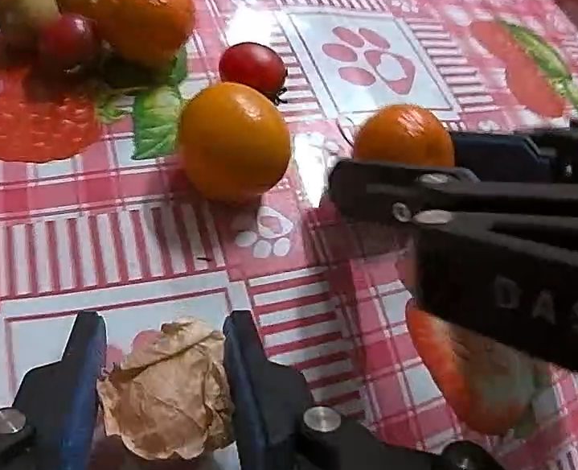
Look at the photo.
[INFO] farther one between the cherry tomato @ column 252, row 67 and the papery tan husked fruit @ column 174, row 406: the cherry tomato
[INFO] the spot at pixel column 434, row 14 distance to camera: 254 millimeters
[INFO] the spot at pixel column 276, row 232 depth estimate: 158 millimeters
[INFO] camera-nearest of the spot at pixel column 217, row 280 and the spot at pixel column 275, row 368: the spot at pixel column 275, row 368
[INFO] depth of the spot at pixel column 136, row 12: 152 millimeters
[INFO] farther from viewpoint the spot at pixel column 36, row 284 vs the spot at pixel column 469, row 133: the spot at pixel column 469, row 133
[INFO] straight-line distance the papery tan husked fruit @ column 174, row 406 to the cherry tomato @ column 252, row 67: 118 millimeters
